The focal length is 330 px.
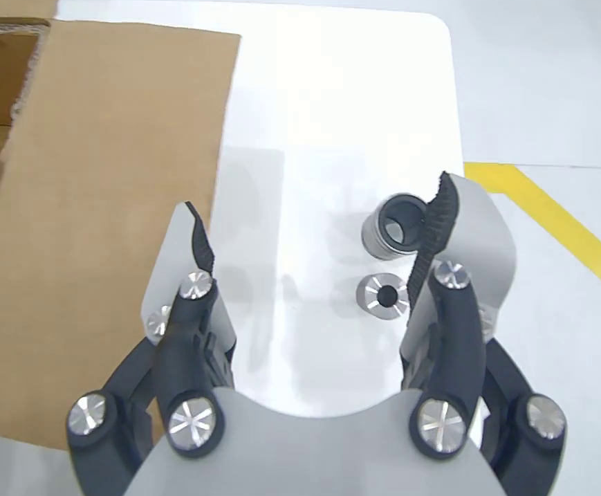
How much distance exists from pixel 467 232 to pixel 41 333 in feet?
0.633

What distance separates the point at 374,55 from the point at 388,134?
0.103 metres

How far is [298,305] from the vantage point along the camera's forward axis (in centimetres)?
32.9

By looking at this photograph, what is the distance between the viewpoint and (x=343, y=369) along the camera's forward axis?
321 millimetres

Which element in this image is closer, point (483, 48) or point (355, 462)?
point (355, 462)

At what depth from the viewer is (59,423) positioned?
16.5 cm

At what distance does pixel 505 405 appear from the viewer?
69mm

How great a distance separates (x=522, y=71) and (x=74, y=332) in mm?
1348

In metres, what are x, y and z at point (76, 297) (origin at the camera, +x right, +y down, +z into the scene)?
(-0.108, 0.023, 0.171)

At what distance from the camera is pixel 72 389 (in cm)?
16.6

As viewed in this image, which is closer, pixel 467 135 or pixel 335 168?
pixel 335 168

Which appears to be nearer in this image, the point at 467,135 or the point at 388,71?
the point at 388,71

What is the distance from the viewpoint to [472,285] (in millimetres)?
82

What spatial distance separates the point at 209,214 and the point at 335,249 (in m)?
0.182

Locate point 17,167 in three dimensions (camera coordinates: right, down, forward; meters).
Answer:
(-0.154, -0.043, 0.181)

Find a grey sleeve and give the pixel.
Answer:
[393, 225]

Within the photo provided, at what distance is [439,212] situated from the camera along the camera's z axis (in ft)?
0.324

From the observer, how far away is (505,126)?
947 mm

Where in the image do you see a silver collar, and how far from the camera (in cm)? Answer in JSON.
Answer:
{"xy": [384, 293], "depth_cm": 28.1}
